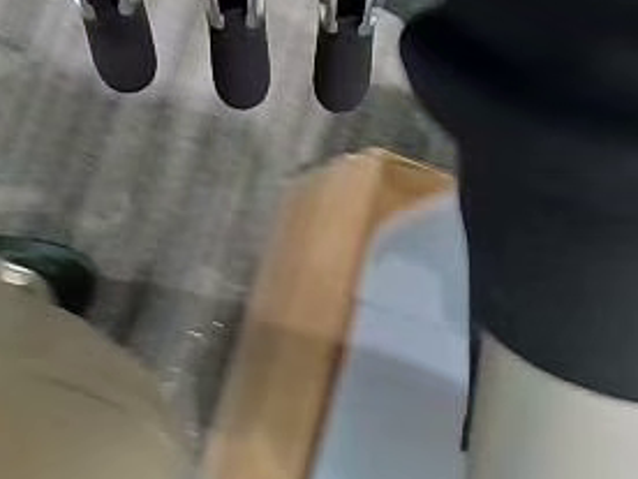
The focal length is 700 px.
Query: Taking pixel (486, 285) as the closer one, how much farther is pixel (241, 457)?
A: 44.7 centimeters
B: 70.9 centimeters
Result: A
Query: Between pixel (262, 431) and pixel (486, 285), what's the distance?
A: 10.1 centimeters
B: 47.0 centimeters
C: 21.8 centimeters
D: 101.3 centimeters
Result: B
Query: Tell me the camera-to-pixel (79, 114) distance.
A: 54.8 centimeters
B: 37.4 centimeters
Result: A
